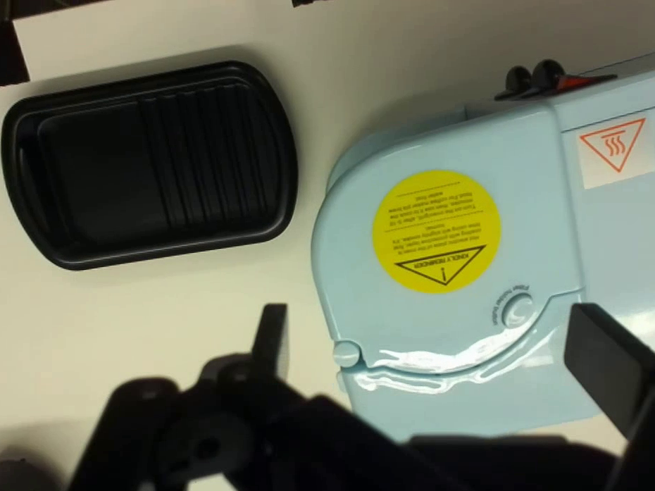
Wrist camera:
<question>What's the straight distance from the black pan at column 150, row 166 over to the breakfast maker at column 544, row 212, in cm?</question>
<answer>roughly 35.7 cm</answer>
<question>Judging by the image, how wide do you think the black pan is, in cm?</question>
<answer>roughly 16.1 cm</answer>
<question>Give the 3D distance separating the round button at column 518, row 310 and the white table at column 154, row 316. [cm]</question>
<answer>roughly 37.5 cm</answer>
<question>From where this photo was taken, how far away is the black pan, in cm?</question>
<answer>roughly 48.3 cm</answer>
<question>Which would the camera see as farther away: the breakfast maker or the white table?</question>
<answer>the white table</answer>
